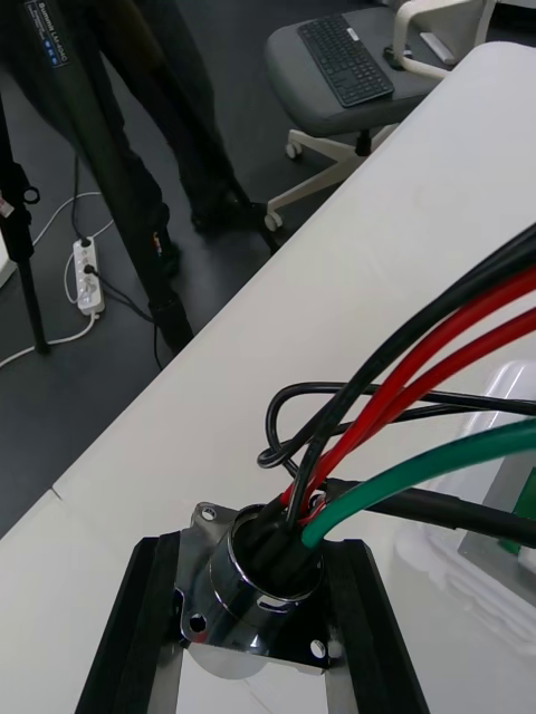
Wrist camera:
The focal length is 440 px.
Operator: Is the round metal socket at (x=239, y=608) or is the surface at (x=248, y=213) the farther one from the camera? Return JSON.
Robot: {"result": "surface at (x=248, y=213)"}
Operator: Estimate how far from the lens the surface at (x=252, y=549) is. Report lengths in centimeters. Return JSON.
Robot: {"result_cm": 9.1}
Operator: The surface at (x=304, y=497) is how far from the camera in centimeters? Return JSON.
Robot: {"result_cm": 8.8}
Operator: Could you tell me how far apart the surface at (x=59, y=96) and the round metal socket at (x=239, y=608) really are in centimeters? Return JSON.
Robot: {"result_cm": 55.8}
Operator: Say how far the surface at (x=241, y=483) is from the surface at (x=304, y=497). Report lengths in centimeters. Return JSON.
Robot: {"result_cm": 29.4}
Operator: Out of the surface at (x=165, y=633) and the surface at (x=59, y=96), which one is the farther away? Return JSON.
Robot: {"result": "surface at (x=59, y=96)"}
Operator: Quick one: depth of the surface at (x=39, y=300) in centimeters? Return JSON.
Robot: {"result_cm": 144.2}
